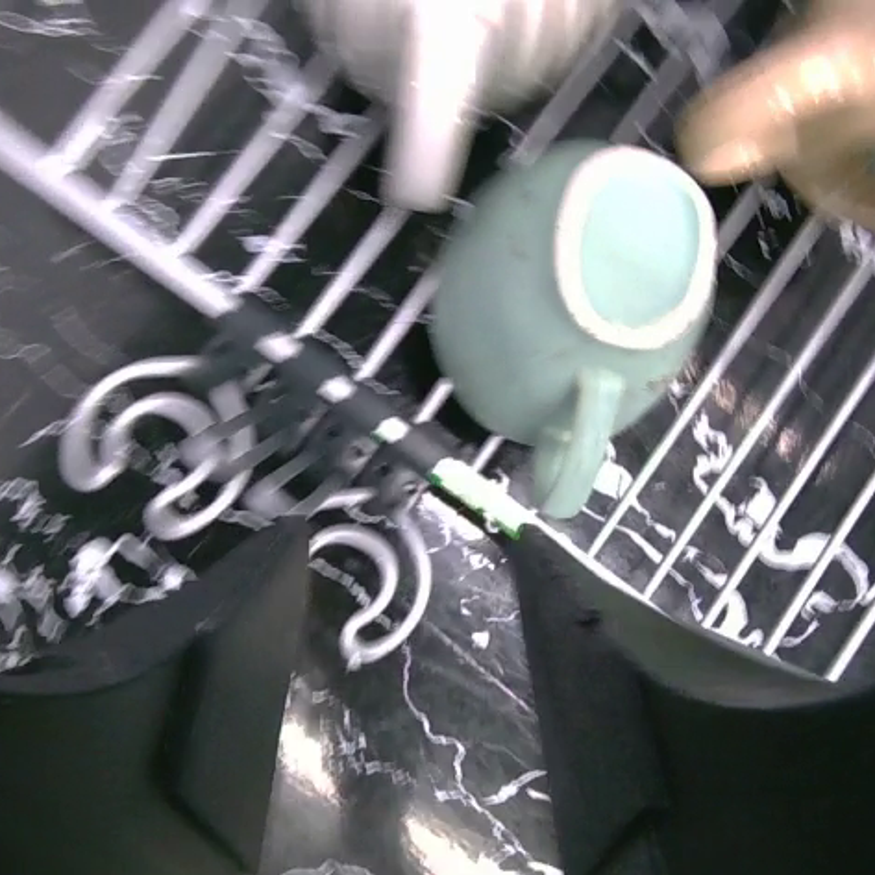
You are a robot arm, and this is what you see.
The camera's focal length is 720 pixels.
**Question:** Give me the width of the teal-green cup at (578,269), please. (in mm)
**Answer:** 80 millimeters

